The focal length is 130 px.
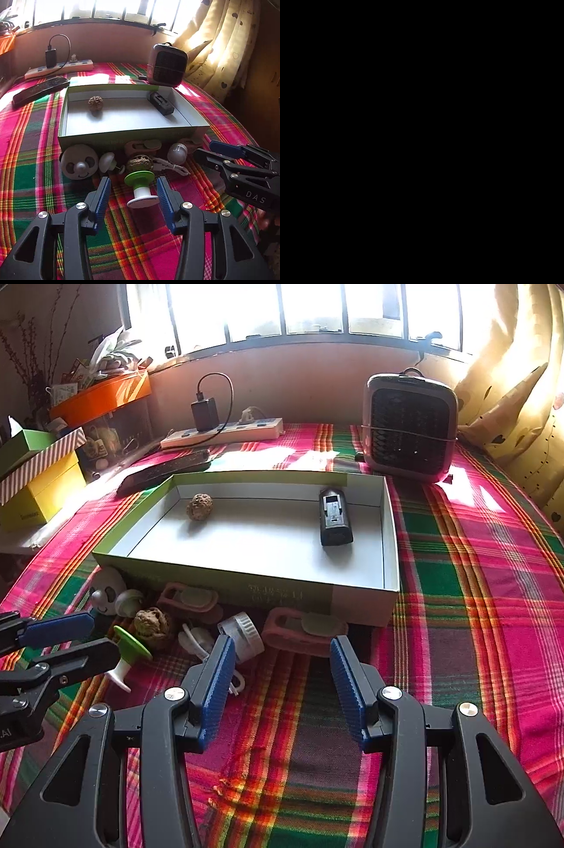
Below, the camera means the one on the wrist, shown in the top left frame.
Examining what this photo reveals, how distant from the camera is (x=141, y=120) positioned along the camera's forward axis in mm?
240

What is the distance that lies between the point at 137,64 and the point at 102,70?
22.3 centimetres

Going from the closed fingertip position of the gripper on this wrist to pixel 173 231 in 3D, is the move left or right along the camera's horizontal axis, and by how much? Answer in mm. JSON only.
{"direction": "right", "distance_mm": 27}

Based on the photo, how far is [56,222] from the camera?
2.26 inches

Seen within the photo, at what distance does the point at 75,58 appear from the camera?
38.1cm

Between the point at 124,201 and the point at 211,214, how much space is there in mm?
94

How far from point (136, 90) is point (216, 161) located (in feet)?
0.72

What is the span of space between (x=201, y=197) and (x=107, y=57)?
64.0 cm

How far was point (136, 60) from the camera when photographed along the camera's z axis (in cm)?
58.6

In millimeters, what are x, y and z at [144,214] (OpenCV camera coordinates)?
(6, 80, 129)

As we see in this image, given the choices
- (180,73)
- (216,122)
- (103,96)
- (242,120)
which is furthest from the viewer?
(242,120)

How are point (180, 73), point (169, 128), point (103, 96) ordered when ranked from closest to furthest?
point (169, 128)
point (103, 96)
point (180, 73)

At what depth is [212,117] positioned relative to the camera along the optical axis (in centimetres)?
33.1

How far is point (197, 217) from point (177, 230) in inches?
0.56

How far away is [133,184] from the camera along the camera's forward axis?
0.13 meters

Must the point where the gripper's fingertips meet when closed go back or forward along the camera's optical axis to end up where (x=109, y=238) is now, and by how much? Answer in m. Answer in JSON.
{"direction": "back", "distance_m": 0.026}

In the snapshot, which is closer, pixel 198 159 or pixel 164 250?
pixel 164 250

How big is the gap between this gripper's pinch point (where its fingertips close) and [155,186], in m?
0.04

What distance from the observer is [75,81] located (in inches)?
12.47

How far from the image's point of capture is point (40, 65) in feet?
1.32

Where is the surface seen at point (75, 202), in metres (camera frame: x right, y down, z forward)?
(-0.069, 0.068, 0.120)

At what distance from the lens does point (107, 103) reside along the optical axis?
0.26 m

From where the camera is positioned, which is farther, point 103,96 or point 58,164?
point 103,96

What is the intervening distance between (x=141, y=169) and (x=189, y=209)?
0.263 feet

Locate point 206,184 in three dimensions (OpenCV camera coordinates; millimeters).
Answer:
(100, 64, 173)

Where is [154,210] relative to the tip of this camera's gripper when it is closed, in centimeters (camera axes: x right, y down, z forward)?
(2.4, 3.8, 0.5)

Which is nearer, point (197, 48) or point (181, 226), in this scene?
point (181, 226)
